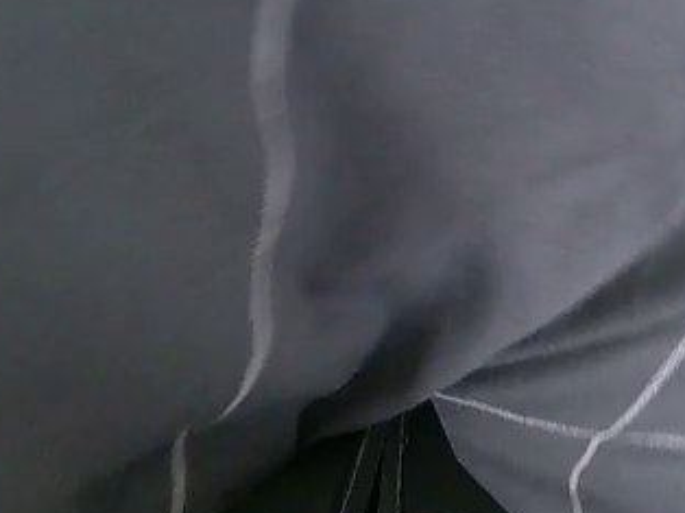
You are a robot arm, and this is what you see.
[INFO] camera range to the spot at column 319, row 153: 123mm.
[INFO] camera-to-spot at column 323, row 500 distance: 92mm.
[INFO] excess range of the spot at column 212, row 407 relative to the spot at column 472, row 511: 34mm.
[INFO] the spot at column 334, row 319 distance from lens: 122mm.
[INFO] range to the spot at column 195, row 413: 122mm.
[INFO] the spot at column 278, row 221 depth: 123mm.
